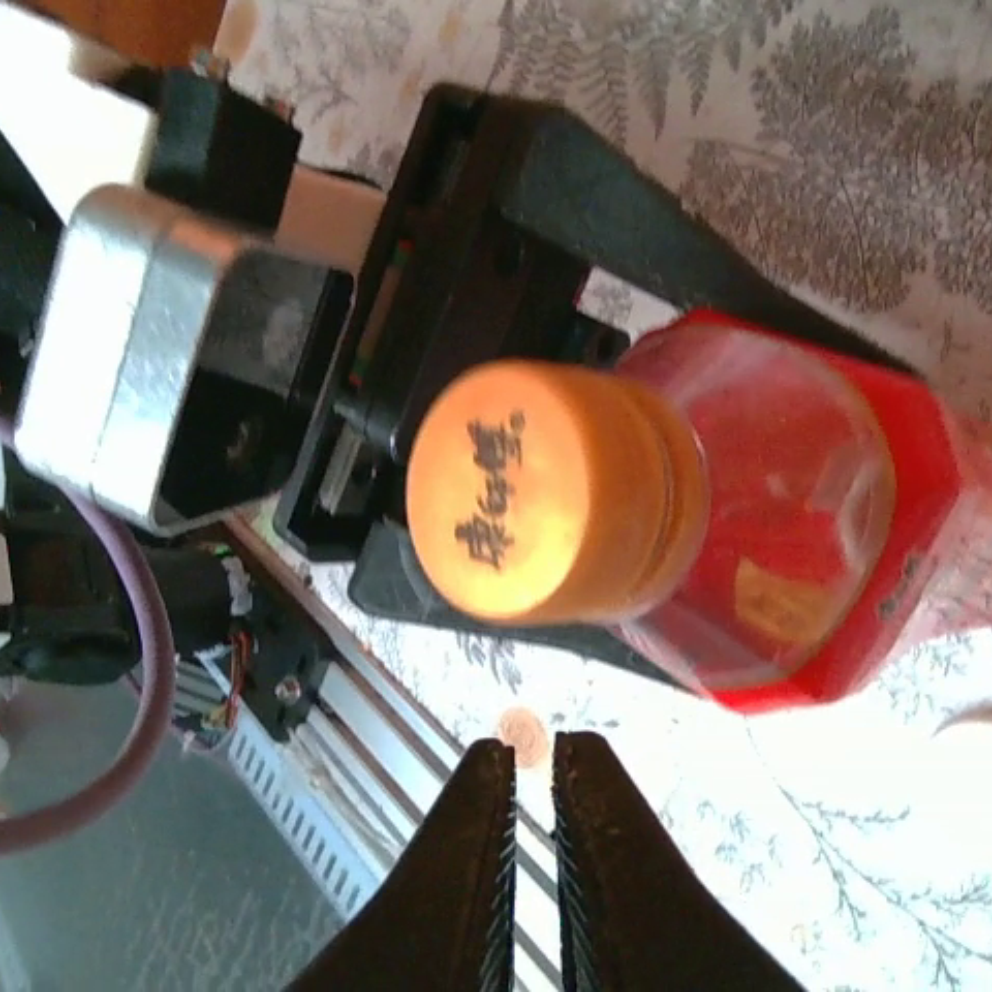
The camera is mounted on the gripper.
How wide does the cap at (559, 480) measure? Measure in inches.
1.4
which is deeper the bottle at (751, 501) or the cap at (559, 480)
bottle
